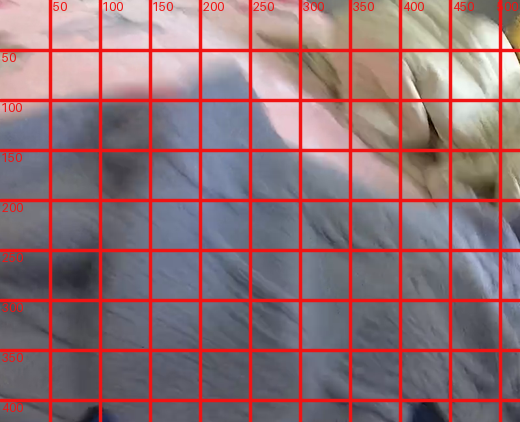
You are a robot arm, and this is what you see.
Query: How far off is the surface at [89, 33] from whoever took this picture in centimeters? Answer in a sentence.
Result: From the viewpoint of this photo, the surface at [89, 33] is 48.0 centimeters away.
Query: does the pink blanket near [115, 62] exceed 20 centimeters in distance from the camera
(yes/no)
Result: yes
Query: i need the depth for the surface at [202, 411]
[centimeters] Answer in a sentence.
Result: The surface at [202, 411] is at a depth of 12.4 centimeters.
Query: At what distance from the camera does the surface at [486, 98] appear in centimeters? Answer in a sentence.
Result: Along the camera's viewing axis, the surface at [486, 98] is 40.0 centimeters out.
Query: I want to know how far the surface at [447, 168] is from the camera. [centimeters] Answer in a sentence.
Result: The distance between the lens and the surface at [447, 168] is 40.7 centimeters.
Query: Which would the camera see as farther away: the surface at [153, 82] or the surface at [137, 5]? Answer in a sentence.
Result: Between the surface at [153, 82] and the surface at [137, 5], the object deeper in the scene is the surface at [137, 5].
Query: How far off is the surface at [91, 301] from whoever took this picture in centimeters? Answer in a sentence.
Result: The surface at [91, 301] has a depth from the camera of 14.3 centimeters.
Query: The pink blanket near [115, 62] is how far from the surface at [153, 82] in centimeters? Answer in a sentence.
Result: Between the surface at [153, 82] and the pink blanket near [115, 62], the distance is 6.6 centimeters.
